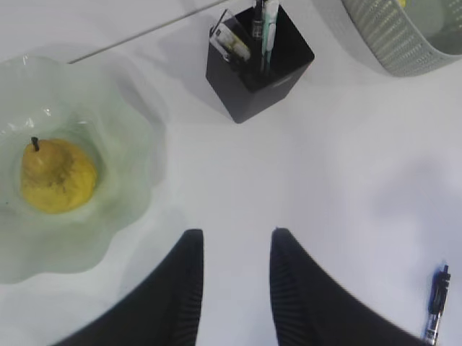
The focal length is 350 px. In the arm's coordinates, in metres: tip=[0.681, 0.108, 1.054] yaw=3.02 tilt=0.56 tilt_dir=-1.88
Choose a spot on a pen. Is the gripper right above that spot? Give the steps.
Pen: pixel (440, 285)
Spot straight below the gripper: (204, 233)
Offset right in the image ≈ 0.268 m
Offset up in the image ≈ -0.055 m
Image right, in the arm's axes = (cos(yaw), sin(yaw)) = (cos(3.02), sin(3.02)) = (-0.993, 0.121)
Image up, in the arm's axes = (-sin(yaw), cos(yaw)) = (-0.121, -0.993)
Move = offset right × image right + offset up × image up = 0.268 × (-0.993, 0.121) + (-0.055) × (-0.121, -0.993) = (-0.259, 0.087) m
Goal = tip + move = (0.681, 0.108) + (-0.259, 0.087) = (0.422, 0.195) m
Length of the move = √((-0.259)² + 0.087²) = 0.273 m
Lined up (within 0.02 m)? 0.273 ≥ 0.02, so no
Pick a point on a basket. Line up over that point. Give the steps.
Basket: pixel (409, 48)
Spot straight below the gripper: (204, 233)
Offset right in the image ≈ 0.214 m
Offset up in the image ≈ 0.199 m
Image right, in the arm's axes = (cos(yaw), sin(yaw)) = (cos(3.02), sin(3.02)) = (-0.993, 0.121)
Image up, in the arm's axes = (-sin(yaw), cos(yaw)) = (-0.121, -0.993)
Move = offset right × image right + offset up × image up = 0.214 × (-0.993, 0.121) + 0.199 × (-0.121, -0.993) = (-0.237, -0.172) m
Goal = tip + move = (0.681, 0.108) + (-0.237, -0.172) = (0.444, -0.064) m
Length of the move = √((-0.237)² + (-0.172)²) = 0.293 m
Lined up to begin with (within 0.02 m)? 0.293 ≥ 0.02, so no
